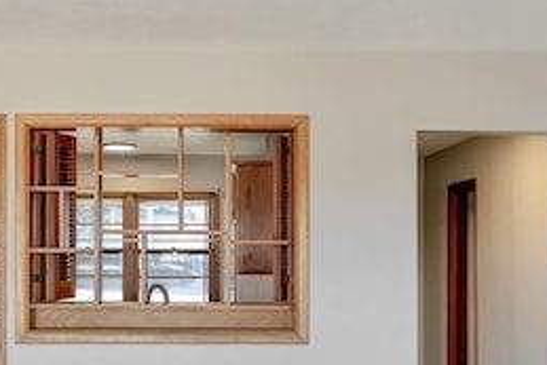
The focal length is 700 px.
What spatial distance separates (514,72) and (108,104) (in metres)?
1.84

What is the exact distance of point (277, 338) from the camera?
312 centimetres

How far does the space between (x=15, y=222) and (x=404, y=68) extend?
1903 mm

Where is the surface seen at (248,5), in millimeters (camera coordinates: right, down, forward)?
(-101, -647, 2679)

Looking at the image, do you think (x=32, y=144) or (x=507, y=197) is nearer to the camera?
(x=32, y=144)

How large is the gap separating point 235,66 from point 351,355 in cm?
141

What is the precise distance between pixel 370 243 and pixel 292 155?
0.55 meters

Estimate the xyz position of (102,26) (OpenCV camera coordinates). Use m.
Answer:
(-0.70, -0.63, 2.89)

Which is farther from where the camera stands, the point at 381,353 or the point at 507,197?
the point at 507,197

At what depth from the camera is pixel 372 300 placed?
3174mm

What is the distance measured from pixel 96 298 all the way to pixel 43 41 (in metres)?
1.18

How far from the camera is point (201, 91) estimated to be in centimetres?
323

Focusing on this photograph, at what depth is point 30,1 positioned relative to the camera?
2.60m

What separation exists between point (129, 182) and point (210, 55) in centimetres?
400

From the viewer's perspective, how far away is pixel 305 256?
3164 mm

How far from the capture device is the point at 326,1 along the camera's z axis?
2.66 meters

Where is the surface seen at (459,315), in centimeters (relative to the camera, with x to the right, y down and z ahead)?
(165, 120, 630)

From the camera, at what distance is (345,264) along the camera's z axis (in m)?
3.18

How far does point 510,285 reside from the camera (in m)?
5.04

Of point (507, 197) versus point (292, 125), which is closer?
point (292, 125)

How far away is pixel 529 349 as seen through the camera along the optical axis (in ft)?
15.4
